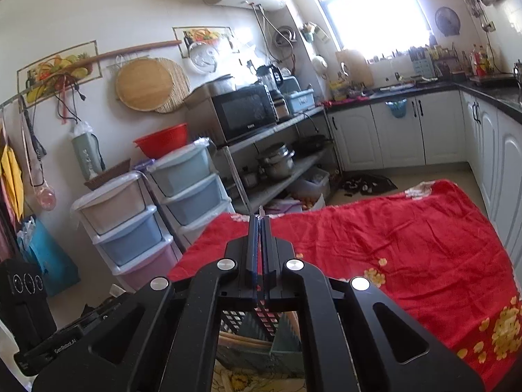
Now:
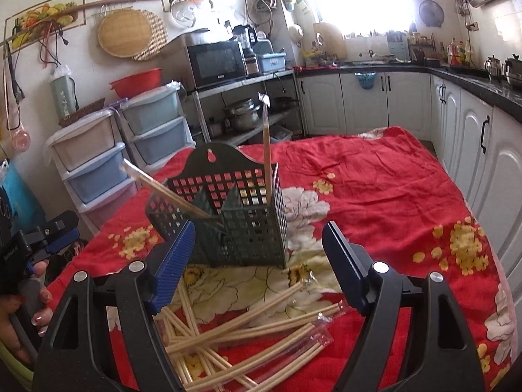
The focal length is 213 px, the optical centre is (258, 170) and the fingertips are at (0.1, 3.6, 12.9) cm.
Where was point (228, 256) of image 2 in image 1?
[275, 368]
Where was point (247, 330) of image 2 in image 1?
out of view
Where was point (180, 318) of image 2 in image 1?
out of view
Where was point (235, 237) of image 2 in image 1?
[283, 361]
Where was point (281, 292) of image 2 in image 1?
out of view
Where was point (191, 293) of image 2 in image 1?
out of view
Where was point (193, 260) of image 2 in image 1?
[240, 366]
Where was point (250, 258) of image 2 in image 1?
[299, 371]
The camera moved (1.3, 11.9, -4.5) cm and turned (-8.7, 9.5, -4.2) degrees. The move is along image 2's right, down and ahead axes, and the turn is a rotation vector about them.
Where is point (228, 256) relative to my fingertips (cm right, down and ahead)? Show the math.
In image 1: (275, 368)
Lens distortion: too large to triangulate
Depth ≈ 27.1 cm
Right of the camera ≈ -4.1 cm
Down from the camera ≈ 11.7 cm
From the fingertips = (right, down, depth) - fingertips = (-4.1, 11.7, 27.1) - (0.1, 3.6, 12.9) = (-4.2, 8.1, 14.2) cm
Between the fingers? no
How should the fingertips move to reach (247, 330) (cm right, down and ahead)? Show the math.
In image 1: out of view, so can't triangulate
Depth ≈ 17.9 cm
Right of the camera ≈ -1.2 cm
Down from the camera ≈ 17.1 cm
From the fingertips = (right, down, depth) - fingertips = (-1.2, 17.1, 17.9) - (0.1, 3.6, 12.9) = (-1.3, 13.5, 5.0) cm
Between the fingers? no
